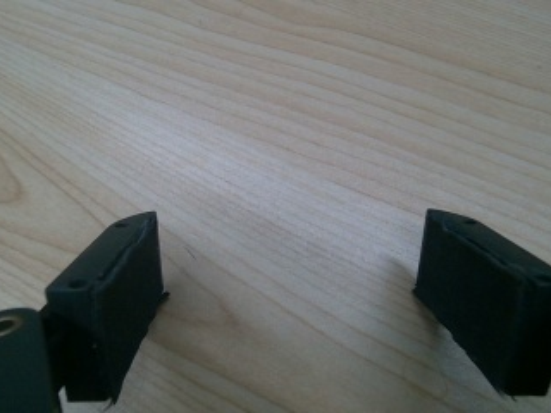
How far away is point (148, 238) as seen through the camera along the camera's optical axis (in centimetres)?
8.0

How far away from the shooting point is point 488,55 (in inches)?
6.44

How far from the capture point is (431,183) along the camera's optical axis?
129 millimetres

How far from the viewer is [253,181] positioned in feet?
0.407

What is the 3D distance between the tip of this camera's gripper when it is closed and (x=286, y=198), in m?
0.012

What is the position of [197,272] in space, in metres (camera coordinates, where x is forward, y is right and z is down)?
(0.108, -0.023, 0.019)

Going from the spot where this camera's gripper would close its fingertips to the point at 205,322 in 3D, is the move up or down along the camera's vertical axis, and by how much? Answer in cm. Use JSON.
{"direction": "down", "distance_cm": 2.5}

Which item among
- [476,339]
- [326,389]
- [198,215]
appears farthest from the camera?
[198,215]

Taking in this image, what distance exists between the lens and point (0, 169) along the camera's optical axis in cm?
12.4

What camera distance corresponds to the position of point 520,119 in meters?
0.147

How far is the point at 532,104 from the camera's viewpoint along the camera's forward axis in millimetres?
151

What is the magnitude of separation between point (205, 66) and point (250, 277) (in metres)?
0.090

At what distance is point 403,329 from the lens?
0.348 feet

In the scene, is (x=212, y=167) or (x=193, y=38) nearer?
(x=212, y=167)

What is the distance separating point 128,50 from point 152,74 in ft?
0.063

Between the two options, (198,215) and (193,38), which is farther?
(193,38)

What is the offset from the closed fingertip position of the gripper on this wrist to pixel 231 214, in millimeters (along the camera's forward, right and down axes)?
(5, -18, -4)

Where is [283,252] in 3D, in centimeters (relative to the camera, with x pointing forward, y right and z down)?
(11.3, 0.2, 1.4)

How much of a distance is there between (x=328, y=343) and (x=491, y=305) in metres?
0.045

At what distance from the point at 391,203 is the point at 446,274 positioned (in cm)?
4.3

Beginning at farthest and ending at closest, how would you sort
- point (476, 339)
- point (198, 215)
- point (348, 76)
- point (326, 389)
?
point (348, 76) > point (198, 215) > point (326, 389) > point (476, 339)

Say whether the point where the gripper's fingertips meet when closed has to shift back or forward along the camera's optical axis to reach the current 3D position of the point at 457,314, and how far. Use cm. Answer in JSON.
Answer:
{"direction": "back", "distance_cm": 3.3}

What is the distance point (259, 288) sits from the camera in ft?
0.355

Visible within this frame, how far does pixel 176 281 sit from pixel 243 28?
0.379 ft

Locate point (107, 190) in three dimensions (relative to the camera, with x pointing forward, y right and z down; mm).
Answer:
(120, -55, -5)

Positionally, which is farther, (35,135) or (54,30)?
(54,30)

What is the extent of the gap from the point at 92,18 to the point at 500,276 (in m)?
0.183
